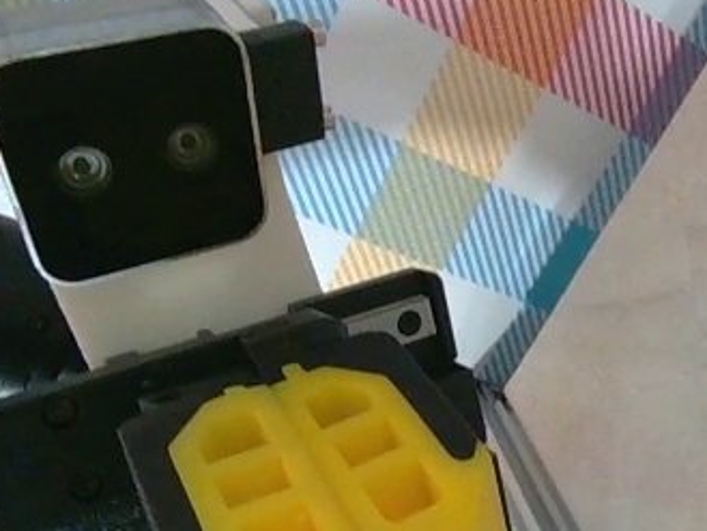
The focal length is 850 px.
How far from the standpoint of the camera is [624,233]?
63.8 cm

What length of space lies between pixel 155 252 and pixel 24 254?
7.9cm

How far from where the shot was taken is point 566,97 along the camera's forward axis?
68.6 centimetres

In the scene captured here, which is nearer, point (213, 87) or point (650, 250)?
point (213, 87)

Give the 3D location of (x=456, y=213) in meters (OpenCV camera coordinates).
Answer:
(0.089, -0.043, 0.717)

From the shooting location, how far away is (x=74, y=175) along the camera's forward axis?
0.154 metres

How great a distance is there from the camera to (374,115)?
0.669 metres

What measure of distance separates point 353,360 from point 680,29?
2.030ft

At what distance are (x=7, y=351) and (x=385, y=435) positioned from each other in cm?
12.2

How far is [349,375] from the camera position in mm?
152

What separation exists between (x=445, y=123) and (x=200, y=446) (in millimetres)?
568

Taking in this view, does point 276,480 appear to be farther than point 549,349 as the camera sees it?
No

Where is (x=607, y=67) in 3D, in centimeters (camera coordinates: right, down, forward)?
(20.7, -16.0, 68.1)

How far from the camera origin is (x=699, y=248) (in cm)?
55.3

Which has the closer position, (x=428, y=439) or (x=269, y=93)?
(x=428, y=439)

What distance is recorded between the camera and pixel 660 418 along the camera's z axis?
52.8 centimetres

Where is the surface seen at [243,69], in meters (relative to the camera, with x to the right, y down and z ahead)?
(-0.019, -0.034, 0.153)

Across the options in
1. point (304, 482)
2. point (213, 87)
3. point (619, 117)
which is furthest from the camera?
point (619, 117)

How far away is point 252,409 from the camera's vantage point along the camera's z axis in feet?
0.479

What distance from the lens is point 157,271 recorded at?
17.0cm

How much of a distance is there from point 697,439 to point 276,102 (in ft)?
1.387

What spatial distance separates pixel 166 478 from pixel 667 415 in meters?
0.456

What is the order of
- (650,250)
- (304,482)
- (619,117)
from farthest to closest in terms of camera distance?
(619,117)
(650,250)
(304,482)
